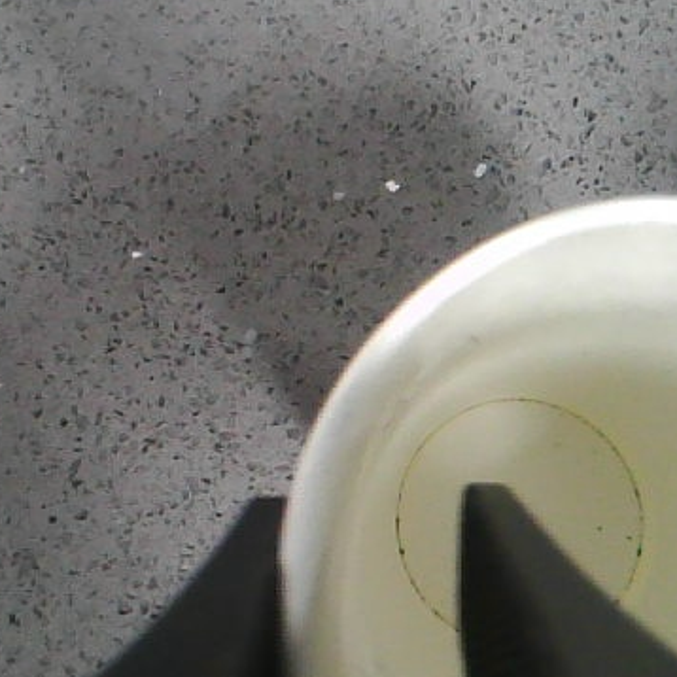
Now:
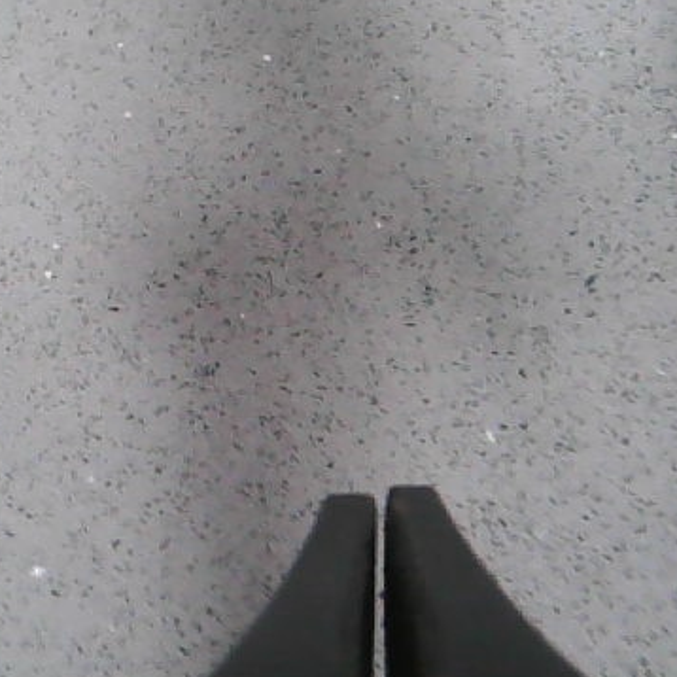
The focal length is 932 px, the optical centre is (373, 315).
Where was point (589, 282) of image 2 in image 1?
[71, 470]
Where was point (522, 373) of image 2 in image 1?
[14, 618]
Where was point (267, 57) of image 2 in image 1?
out of view
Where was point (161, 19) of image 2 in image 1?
out of view
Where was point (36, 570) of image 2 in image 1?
out of view
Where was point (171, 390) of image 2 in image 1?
out of view
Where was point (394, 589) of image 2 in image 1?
on the gripper
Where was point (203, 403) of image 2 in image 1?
out of view
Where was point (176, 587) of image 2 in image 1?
out of view
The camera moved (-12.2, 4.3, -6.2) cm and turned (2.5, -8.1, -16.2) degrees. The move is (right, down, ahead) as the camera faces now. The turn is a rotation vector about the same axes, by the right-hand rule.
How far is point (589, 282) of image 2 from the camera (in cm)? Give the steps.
In image 1: (71, 470)
Lens distortion: small
With the camera's turn undone = (71, 470) rotated by (-2.5, 8.1, 16.2) degrees = (173, 435)
Shift in x = 173 − 589 = -416 px
Pixels from centre = 173 − 373 = -200 px
Depth = (focal length × move right − pixels from centre × move ahead) ÷ shift = (932 × (-12.2) − (-200) × (-6.2)) ÷ (-416) = (-11370.4 − 1240) ÷ (-416) = -12610.4 ÷ (-416) = 30.3 cm
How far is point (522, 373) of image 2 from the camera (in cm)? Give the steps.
In image 1: (14, 618)
Lens distortion: small
With the camera's turn undone = (14, 618) rotated by (-2.5, 8.1, 16.2) degrees = (81, 556)
Shift in x = 81 − 522 = -441 px
Pixels from centre = 81 − 373 = -292 px
Depth = (focal length × move right − pixels from centre × move ahead) ÷ shift = (932 × (-12.2) − (-292) × (-6.2)) ÷ (-441) = (-11370.4 − 1810.4) ÷ (-441) = -13180.8 ÷ (-441) = 29.9 cm
